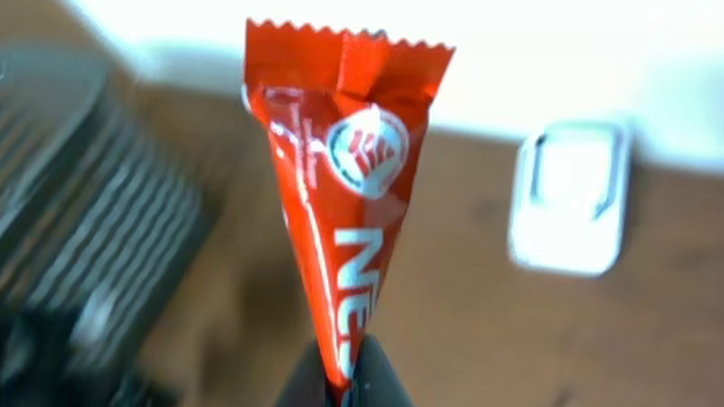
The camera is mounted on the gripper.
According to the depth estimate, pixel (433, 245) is 0.605 m from the camera.
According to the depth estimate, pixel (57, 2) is 0.812 m from the camera.
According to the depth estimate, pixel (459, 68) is 0.564 m from the camera.
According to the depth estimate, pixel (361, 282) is 0.080 m from the camera.
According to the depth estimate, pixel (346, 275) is 0.079 m from the camera.
